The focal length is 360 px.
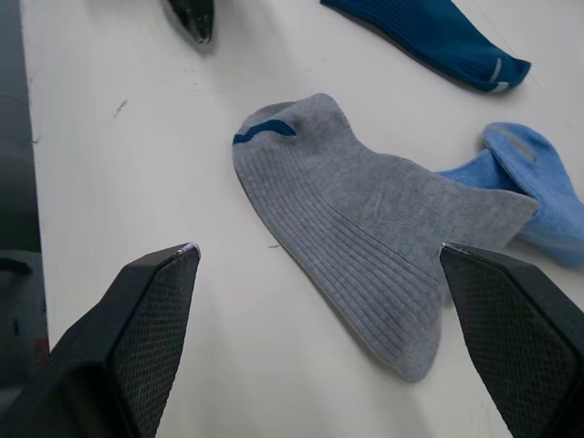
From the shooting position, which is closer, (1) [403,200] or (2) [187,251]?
(2) [187,251]

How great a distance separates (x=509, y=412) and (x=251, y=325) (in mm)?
104

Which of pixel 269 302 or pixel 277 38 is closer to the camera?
pixel 269 302

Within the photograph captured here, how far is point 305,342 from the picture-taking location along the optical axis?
157 mm

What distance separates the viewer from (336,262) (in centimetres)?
17.5

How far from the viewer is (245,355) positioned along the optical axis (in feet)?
0.486

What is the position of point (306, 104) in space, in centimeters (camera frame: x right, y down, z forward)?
(0.8, -6.6, 21.0)

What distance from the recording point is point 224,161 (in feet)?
0.616

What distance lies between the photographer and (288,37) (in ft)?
0.809

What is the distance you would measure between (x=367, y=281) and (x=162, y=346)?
118 mm

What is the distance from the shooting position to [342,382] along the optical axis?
15.3 cm

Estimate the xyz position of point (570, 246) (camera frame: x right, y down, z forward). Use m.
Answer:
(0.159, 0.017, 0.202)

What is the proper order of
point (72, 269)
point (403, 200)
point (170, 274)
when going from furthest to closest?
point (403, 200) → point (72, 269) → point (170, 274)

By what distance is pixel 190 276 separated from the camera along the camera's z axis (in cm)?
9.7

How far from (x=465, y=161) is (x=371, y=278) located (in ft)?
0.379

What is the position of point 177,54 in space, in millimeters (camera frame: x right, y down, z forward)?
(-70, -99, 214)

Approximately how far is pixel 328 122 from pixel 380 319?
0.380ft

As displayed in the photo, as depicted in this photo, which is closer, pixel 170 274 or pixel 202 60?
pixel 170 274

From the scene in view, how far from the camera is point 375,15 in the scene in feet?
0.904

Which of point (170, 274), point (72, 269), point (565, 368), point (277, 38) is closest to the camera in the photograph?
point (565, 368)

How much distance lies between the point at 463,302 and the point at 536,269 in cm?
2.2

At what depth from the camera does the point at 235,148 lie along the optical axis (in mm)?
192

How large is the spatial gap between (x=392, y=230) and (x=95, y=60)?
0.619ft
